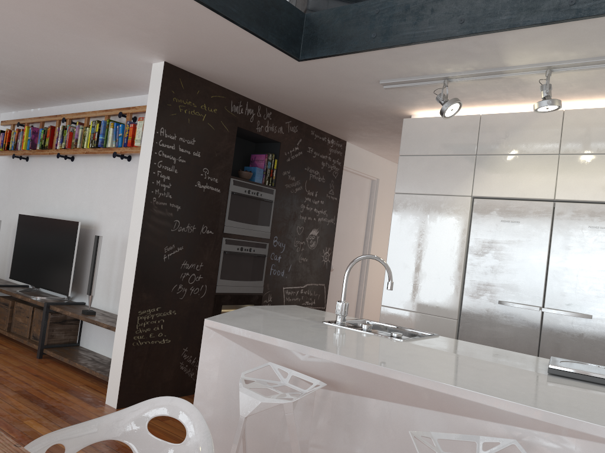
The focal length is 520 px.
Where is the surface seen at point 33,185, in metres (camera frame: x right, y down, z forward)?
(-3.04, -0.46, 5.92)

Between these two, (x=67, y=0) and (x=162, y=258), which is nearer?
(x=67, y=0)

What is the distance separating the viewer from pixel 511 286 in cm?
364

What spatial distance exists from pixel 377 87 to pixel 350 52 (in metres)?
0.66

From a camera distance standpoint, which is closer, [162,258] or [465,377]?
[465,377]

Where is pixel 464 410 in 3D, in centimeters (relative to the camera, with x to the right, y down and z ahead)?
(58, 66, 188)

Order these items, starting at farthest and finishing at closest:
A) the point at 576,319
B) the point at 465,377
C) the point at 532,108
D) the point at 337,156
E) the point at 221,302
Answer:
the point at 337,156, the point at 221,302, the point at 532,108, the point at 576,319, the point at 465,377

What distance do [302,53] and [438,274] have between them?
1.89m

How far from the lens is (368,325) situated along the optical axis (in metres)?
2.72

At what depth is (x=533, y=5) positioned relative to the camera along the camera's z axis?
8.31ft

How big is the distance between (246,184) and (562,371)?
3.01 meters

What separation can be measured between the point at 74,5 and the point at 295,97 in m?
1.81

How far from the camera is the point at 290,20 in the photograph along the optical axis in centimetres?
329

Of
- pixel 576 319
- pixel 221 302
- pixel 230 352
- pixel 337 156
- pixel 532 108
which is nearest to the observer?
pixel 230 352

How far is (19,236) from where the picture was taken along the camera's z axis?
558 cm

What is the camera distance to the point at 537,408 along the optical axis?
1702mm

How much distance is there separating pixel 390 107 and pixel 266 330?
241 centimetres

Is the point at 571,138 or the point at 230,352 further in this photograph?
the point at 571,138

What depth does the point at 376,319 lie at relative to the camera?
6586 millimetres

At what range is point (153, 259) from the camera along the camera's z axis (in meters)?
3.83

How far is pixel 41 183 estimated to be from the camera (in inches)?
229

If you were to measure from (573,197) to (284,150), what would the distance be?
2.50 meters

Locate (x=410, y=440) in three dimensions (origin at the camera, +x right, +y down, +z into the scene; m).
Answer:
(0.42, 0.83, 2.02)
